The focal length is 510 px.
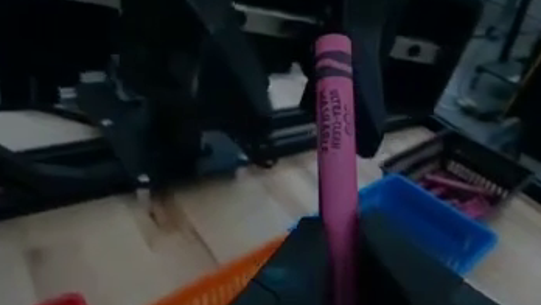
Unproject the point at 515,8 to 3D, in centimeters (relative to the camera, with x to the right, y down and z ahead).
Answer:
(161.2, -94.7, 323.4)

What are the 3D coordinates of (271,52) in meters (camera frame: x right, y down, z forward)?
(0.001, -0.042, 0.212)

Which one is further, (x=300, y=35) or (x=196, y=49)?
(x=300, y=35)

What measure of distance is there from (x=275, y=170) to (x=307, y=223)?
456 mm

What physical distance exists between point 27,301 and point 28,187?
0.350ft

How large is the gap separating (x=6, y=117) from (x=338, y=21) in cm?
49.7

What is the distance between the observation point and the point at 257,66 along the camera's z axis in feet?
0.450

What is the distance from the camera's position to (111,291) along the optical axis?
1.269ft

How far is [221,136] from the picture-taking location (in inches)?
21.67

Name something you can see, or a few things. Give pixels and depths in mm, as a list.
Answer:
- single magenta-pink crayon [333,218]: 98 mm

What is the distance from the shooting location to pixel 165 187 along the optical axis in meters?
0.501

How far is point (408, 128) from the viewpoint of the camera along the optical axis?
689 millimetres

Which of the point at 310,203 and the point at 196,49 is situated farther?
the point at 310,203

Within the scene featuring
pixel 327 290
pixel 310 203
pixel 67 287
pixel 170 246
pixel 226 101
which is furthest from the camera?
pixel 310 203

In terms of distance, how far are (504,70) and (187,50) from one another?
10.965 feet

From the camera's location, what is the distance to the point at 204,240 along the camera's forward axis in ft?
1.473

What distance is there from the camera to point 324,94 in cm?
10.4

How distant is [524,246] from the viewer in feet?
1.673
